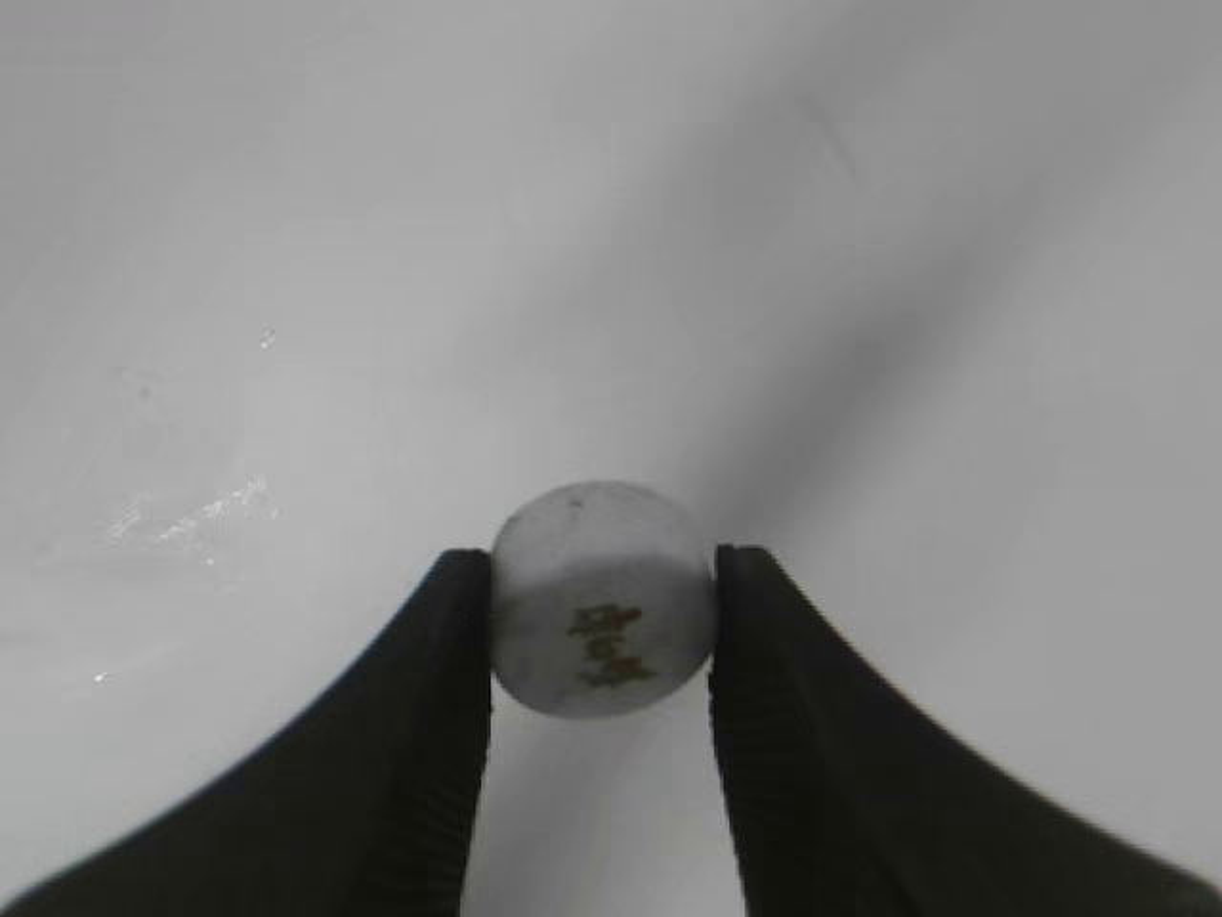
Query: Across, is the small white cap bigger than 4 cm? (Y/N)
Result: N
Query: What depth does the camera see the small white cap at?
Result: approx. 10.3 cm
